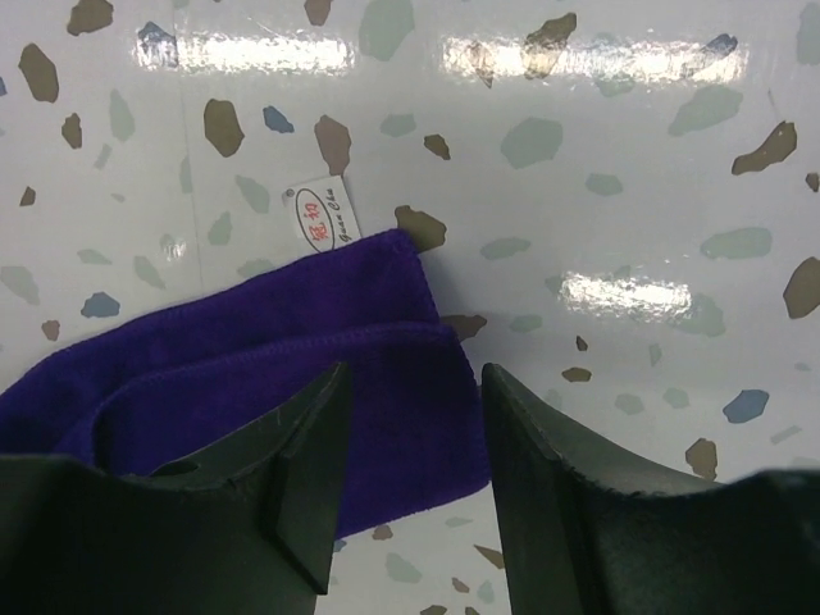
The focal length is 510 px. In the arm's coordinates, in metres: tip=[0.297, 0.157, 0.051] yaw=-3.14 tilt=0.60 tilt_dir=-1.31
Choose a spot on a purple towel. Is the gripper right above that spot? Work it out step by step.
Purple towel: at (130, 400)
Where the gripper would land: (430, 344)
Offset right in the picture ≈ -0.128 m
Offset up in the picture ≈ -0.036 m
Picture right, in the arm's axes = (cos(yaw), sin(yaw)) = (cos(-3.14), sin(-3.14)) = (-1.000, -0.002)
Picture up, in the arm's axes = (-sin(yaw), cos(yaw)) = (0.002, -1.000)
Move = offset right · picture right + offset up · picture up = -0.128 · (-1.000, -0.002) + (-0.036) · (0.002, -1.000) = (0.128, 0.036) m
New position = tip + move = (0.297, 0.157) + (0.128, 0.036) = (0.425, 0.193) m
Distance to move = √(0.128² + 0.036²) = 0.133 m
Lined up (within 0.02 m)? 0.133 ≥ 0.02, so no
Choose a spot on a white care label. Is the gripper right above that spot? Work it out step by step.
White care label: at (320, 210)
Where the gripper would land: (430, 344)
Offset right in the picture ≈ -0.041 m
Offset up in the picture ≈ 0.044 m
Picture right, in the arm's axes = (cos(yaw), sin(yaw)) = (cos(-3.14), sin(-3.14)) = (-1.000, -0.002)
Picture up, in the arm's axes = (-sin(yaw), cos(yaw)) = (0.002, -1.000)
Move = offset right · picture right + offset up · picture up = -0.041 · (-1.000, -0.002) + 0.044 · (0.002, -1.000) = (0.041, -0.044) m
New position = tip + move = (0.297, 0.157) + (0.041, -0.044) = (0.338, 0.113) m
Distance to move = √(0.041² + (-0.044)²) = 0.060 m
Lined up (within 0.02 m)? 0.060 ≥ 0.02, so no
